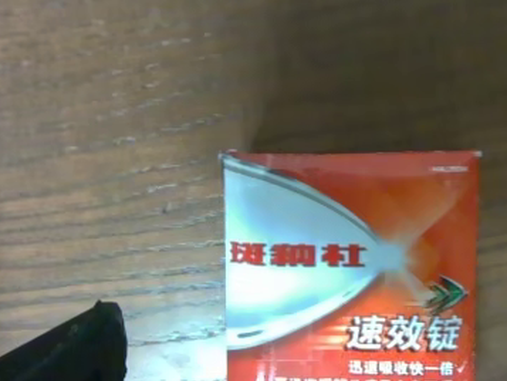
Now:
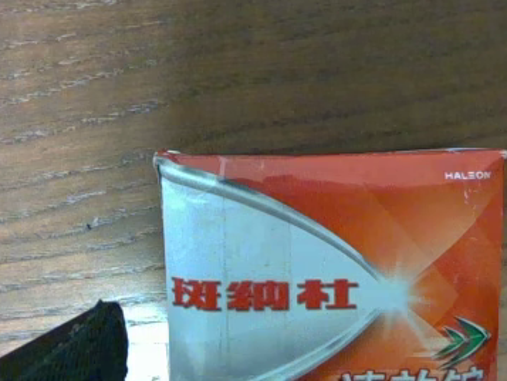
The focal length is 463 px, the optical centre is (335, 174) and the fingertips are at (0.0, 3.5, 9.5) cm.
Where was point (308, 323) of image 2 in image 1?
[329, 276]
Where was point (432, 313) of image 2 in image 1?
[421, 272]
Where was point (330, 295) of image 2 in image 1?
[345, 256]
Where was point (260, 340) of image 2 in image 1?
[293, 288]
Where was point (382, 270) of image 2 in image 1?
[384, 239]
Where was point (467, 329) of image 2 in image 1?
[449, 285]
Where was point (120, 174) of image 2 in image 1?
[188, 171]
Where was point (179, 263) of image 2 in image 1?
[236, 230]
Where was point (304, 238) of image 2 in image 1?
[327, 213]
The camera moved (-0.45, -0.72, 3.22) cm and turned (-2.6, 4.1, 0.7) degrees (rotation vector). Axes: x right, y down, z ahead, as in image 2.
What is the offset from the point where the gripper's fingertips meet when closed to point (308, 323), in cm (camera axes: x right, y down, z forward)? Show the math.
Match in image 1: (329, 276)
Lens distortion: small
With the camera's turn undone = (329, 276) rotated by (2.6, -4.1, -0.7) degrees = (297, 255)
Disparity in y = 255 - 323 = -68 px
Pixels from centre = 255 - 174 = 81 px
Depth = (focal length × move down - pixels from centre × move ahead) / disparity = (463 × (-0.72) - 81 × 3.22) / (-68) = (-333.36 - 260.82) / (-68) = -594.18 / (-68) = 8.7 cm
Right of the camera = (x - centre x) × depth / focal length = (308 - 335) × 8.7 / 463 = -0.5 cm
Down from the camera = (y - centre y) × depth / focal length = (323 - 174) × 8.7 / 463 = 2.8 cm
From the fingertips = (right, down, depth) - fingertips = (-0.5, 2.8, 8.7) - (0.0, 3.5, 9.5) = (-0.5, -0.7, -0.8) cm
Between the fingers? yes
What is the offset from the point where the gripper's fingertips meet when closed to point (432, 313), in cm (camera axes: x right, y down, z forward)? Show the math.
Match in image 1: (421, 272)
Lens distortion: small
With the camera's turn undone = (421, 272) rotated by (2.6, -4.1, -0.7) degrees = (388, 248)
Disparity in y = 248 - 313 = -65 px
Pixels from centre = 248 - 174 = 74 px
Depth = (focal length × move down - pixels from centre × move ahead) / disparity = (463 × (-0.72) - 74 × 3.22) / (-65) = (-333.36 - 238.28) / (-65) = -571.64 / (-65) = 8.8 cm
Right of the camera = (x - centre x) × depth / focal length = (432 - 335) × 8.8 / 463 = 1.8 cm
Down from the camera = (y - centre y) × depth / focal length = (313 - 174) × 8.8 / 463 = 2.6 cm
From the fingertips = (right, down, depth) - fingertips = (1.8, 2.6, 8.8) - (0.0, 3.5, 9.5) = (1.8, -0.9, -0.7) cm
Between the fingers? maybe
